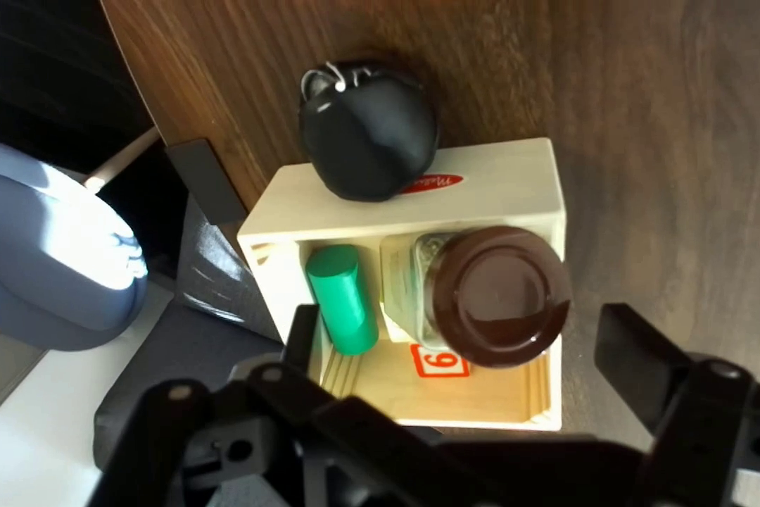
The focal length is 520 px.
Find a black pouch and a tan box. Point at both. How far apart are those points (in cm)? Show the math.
Black pouch: pixel (369, 133), depth ~ 19.0 cm
Tan box: pixel (497, 179), depth ~ 21.0 cm
Gap in the image plane ~ 5.4 cm
Depth gap = 21.0 - 19.0 = 2.0 cm
Straight-line distance = sqrt(gap in the image plane**2 + depth gap**2) = sqrt(5.4**2 + 2.0**2) = 5.8 cm
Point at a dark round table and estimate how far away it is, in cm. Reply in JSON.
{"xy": [671, 141], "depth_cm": 22.3}
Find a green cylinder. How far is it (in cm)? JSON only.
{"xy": [343, 300], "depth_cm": 27.6}
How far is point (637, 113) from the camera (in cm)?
21.8
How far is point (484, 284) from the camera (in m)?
0.16
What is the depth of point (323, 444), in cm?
9.0
